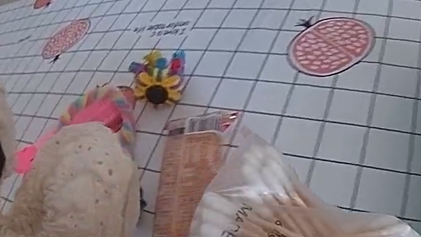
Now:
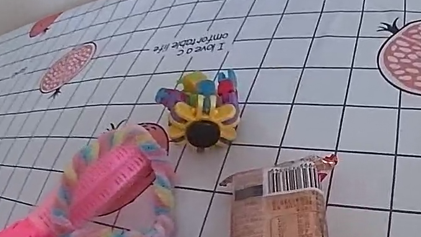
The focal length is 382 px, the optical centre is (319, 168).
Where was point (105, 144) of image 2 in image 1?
[91, 99]
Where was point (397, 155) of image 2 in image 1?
[283, 116]
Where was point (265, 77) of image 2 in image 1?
[208, 57]
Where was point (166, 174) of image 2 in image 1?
[130, 121]
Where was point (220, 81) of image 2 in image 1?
[172, 58]
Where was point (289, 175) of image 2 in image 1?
[202, 122]
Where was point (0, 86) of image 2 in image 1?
[6, 49]
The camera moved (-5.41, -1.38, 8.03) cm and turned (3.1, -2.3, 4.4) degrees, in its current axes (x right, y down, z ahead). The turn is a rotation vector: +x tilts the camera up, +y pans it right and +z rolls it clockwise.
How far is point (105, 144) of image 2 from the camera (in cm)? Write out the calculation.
Match in image 1: (91, 99)
Lens distortion: too large to triangulate
Depth by eye ~ 16.9 cm
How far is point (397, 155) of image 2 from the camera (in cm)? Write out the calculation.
Match in image 1: (283, 116)
Lens distortion: small
Without the rotation = (283, 116) rotated by (-3.1, 2.3, -4.4) degrees = (296, 139)
Disparity in x = 296 - 397 = -101 px
Pixels from centre = 296 - 319 = -23 px
Depth = (focal length * move right - pixels from centre * move ahead) / disparity = (382 * (-5.41) - (-23) * 8.03) / (-101) = (-2066.62 - (-184.69)) / (-101) = -1881.93 / (-101) = 18.6 cm
